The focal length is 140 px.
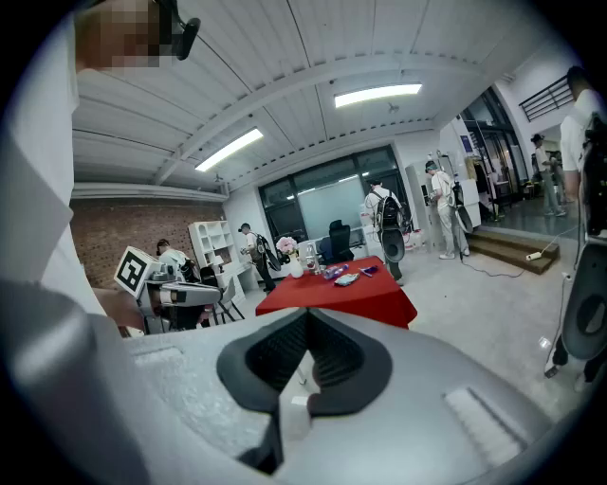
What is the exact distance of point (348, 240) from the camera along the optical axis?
2455 millimetres

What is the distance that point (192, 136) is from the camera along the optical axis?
1.430 meters

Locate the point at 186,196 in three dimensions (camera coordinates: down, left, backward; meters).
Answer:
(-0.825, 2.315, -2.229)

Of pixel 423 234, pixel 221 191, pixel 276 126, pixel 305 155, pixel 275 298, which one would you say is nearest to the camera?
pixel 275 298

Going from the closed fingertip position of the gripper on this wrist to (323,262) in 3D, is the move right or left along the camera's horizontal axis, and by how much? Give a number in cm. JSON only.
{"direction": "right", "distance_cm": 32.2}

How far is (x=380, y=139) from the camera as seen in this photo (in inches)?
101.40

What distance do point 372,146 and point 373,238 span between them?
84.20 inches

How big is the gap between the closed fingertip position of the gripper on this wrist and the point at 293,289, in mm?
896

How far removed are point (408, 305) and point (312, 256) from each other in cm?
67.4

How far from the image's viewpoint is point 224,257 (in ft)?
10.482

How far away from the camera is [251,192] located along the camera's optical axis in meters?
3.432

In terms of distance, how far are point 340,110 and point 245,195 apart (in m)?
2.859

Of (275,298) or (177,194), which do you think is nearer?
(275,298)

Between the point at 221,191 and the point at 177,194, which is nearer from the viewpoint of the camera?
the point at 177,194

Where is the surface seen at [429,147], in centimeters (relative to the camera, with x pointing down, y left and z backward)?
(-208.7, -275.0, -233.4)

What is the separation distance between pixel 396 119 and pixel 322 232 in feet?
10.241

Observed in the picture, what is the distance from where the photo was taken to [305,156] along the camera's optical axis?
296.4 cm

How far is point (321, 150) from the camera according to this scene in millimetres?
2865

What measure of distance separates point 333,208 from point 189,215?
332.8 centimetres

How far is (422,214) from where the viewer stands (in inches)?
96.02

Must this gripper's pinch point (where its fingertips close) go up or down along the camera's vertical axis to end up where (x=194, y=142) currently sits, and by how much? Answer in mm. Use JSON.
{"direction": "up", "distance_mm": 1359}

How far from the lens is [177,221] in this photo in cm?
234.6

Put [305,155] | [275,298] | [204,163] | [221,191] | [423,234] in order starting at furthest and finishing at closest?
[221,191] → [305,155] → [423,234] → [204,163] → [275,298]

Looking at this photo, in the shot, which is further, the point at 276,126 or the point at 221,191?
the point at 221,191

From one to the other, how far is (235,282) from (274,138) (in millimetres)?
2941

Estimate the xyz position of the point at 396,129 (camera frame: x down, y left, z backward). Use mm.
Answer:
(-2439, -1977, -2413)

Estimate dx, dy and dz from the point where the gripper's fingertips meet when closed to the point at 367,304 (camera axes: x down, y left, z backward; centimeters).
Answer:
(25.0, -28.7, -50.3)
